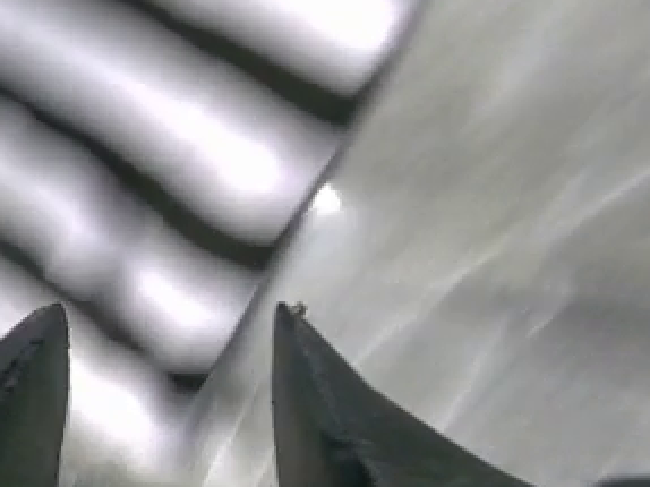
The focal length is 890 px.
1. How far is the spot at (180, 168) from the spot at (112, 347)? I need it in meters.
0.056 m
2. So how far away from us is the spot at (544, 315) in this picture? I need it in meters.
0.203 m
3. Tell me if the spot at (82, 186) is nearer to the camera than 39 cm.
Yes
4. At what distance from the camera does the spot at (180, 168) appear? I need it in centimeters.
21.9 cm
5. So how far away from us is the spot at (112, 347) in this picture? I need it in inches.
9.4 in
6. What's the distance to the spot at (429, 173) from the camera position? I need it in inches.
7.9 in
